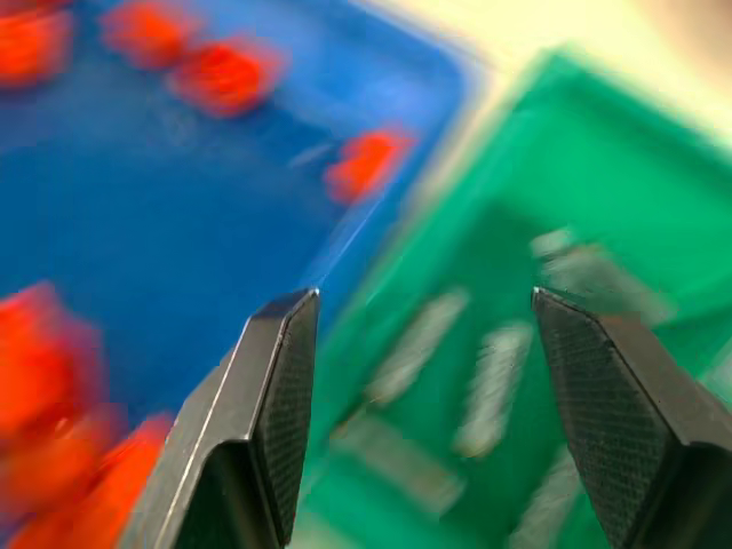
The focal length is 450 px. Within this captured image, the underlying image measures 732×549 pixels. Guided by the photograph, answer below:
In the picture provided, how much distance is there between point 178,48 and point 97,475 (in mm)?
183

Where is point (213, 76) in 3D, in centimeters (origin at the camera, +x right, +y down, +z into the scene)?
(-6.9, -9.2, 20.8)

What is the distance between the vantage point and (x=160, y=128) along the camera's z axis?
203 mm

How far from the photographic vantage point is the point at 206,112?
0.679 ft

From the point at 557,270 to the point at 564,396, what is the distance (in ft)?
0.38

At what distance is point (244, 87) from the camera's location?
0.21 m

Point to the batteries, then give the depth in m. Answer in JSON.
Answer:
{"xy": [494, 387], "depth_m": 0.178}

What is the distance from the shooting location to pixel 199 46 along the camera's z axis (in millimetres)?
209

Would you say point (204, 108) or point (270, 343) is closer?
point (270, 343)

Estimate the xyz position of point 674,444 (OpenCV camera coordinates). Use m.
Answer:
(0.040, 0.022, 0.057)

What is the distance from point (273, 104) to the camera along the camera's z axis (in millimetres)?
209

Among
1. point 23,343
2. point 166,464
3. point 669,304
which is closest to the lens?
point 166,464

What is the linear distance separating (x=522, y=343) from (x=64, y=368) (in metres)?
0.17

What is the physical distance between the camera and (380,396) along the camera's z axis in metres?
0.17

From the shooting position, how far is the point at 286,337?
0.07 meters

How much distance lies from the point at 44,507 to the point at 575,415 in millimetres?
148

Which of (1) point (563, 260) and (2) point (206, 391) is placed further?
(1) point (563, 260)

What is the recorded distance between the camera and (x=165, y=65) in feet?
0.69
